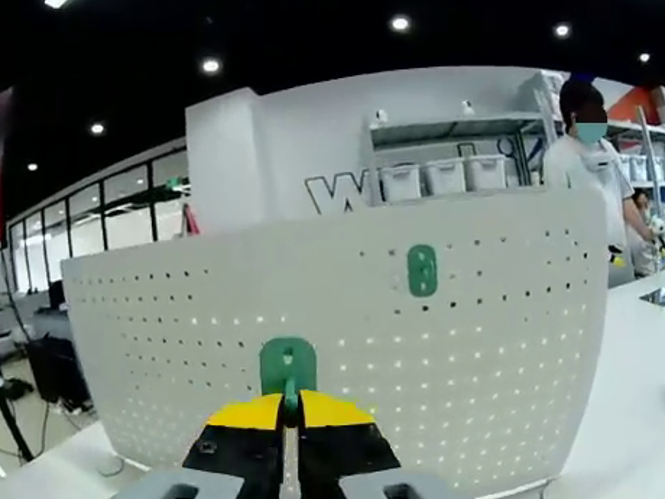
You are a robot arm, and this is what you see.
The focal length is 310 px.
1. How far away from the viewer does the spot at pixel [411, 103] sit?
100.4 inches
2. How far away from the viewer does the spot at pixel [464, 255] sit?
9.8 inches
3. How far away from the viewer does the spot at pixel [485, 227] sit?
9.7 inches
4. How far away from the viewer does the spot at pixel [518, 233] sit?
9.5 inches
5. How far away from the viewer does the spot at pixel [151, 382] sit?
12.4 inches
